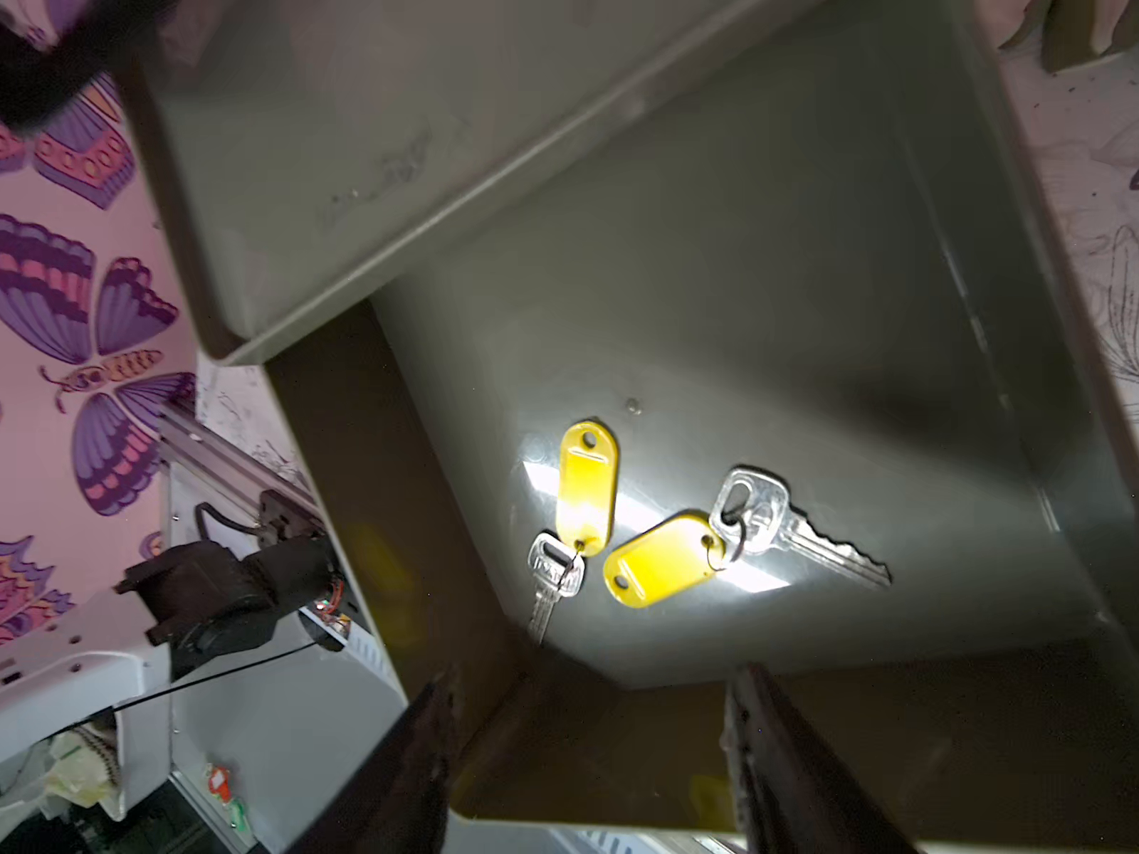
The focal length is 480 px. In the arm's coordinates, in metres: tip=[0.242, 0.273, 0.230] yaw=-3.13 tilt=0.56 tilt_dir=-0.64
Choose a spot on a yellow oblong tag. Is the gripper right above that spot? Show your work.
Yellow oblong tag: pixel (663, 561)
Where the gripper would land: (701, 550)
Gap right in the picture ≈ -0.013 m
Gap up in the picture ≈ -0.007 m
Picture right, in the arm's axes = (cos(yaw), sin(yaw)) = (cos(-3.13), sin(-3.13)) = (-1.000, -0.012)
Picture up, in the arm's axes = (-sin(yaw), cos(yaw)) = (0.012, -1.000)
Move = gap right · picture right + gap up · picture up = -0.013 · (-1.000, -0.012) + (-0.007) · (0.012, -1.000) = (0.013, 0.007) m
New position = tip + move = (0.242, 0.273) + (0.013, 0.007) = (0.255, 0.280) m
Distance to move = √(0.013² + 0.007²) = 0.015 m
Lined up (within 0.02 m)? 0.015 < 0.02, so yes
